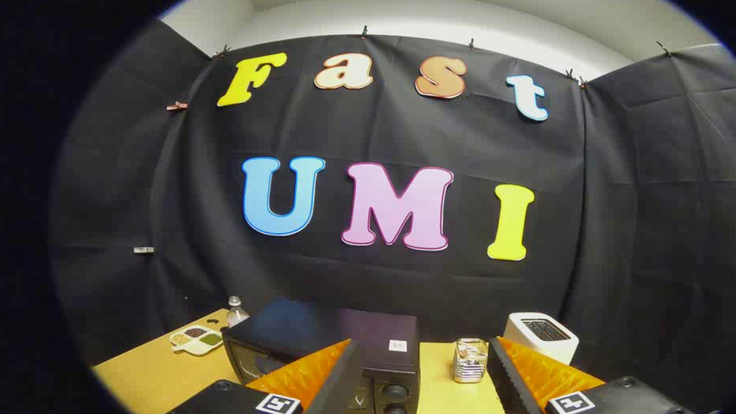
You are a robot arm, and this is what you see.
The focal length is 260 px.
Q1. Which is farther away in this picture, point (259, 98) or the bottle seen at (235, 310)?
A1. My answer is point (259, 98).

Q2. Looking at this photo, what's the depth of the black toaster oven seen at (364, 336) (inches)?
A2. I'd estimate 13.9 in.

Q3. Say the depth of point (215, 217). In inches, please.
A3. Roughly 34.6 in.

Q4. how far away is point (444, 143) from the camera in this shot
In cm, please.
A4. That's 85.2 cm.

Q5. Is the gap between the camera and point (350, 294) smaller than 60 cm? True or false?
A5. False.

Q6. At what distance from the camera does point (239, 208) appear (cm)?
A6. 88.5 cm.

